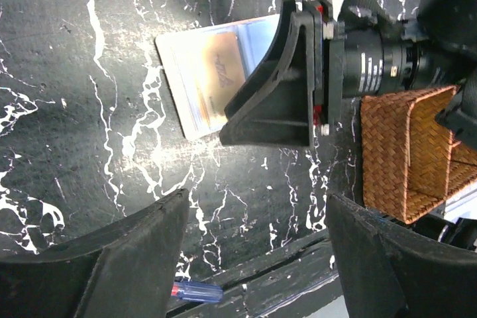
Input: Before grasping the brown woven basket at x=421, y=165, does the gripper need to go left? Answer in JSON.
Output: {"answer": false}
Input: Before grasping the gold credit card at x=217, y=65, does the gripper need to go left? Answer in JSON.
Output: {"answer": true}
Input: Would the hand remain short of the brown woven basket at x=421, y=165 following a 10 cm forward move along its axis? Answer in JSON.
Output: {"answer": true}
